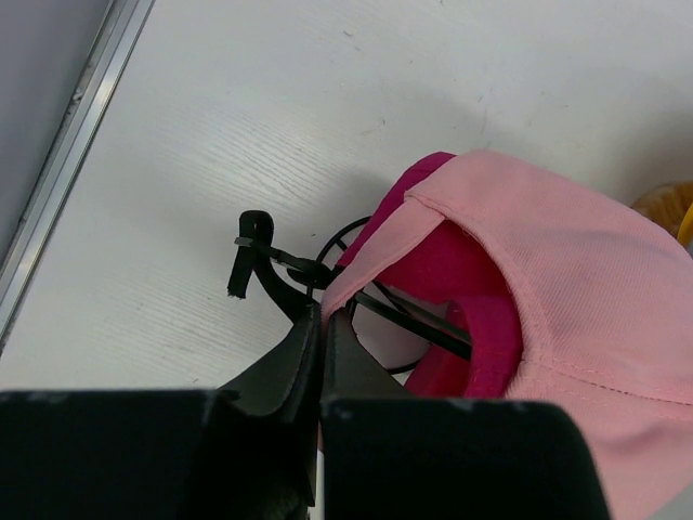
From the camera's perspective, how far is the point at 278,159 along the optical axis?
34.4 cm

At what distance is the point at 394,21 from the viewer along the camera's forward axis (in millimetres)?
344

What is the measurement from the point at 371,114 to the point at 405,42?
65mm

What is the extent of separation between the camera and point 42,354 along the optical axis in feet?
1.091

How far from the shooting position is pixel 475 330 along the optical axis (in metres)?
0.138

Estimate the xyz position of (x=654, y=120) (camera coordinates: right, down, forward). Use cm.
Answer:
(29.5, -13.7, 39.9)

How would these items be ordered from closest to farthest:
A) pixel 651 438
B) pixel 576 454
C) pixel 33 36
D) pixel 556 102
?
pixel 576 454
pixel 651 438
pixel 33 36
pixel 556 102

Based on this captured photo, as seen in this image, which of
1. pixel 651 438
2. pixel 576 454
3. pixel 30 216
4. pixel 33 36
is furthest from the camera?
pixel 30 216

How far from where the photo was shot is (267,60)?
1.089ft

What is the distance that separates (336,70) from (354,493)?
1.173 ft

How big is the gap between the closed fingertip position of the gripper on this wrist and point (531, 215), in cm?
8.1

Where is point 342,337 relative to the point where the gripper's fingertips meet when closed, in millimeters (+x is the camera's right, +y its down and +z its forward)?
(5, 1, -40)

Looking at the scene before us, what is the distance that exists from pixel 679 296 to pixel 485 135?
0.265 m

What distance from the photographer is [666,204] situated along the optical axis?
0.386 m

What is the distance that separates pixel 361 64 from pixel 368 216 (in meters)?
0.123

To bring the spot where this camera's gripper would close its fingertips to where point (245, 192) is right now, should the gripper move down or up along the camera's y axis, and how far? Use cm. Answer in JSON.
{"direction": "up", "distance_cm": 7.5}

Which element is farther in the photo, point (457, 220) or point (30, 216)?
point (30, 216)

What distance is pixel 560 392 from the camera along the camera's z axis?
125 mm

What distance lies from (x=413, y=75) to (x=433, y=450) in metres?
0.369

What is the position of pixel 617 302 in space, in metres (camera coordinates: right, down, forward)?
(0.087, 0.012, 0.134)

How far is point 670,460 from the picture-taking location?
0.129 metres

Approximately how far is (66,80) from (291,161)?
19.3cm

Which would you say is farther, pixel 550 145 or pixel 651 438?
pixel 550 145

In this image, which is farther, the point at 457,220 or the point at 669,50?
the point at 669,50

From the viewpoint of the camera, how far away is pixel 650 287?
0.138 m

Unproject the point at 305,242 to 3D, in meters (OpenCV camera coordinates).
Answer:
(-0.032, -0.019, 0.357)

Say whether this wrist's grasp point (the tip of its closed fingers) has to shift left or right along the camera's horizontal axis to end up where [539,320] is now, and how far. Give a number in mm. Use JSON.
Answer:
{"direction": "right", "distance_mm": 66}
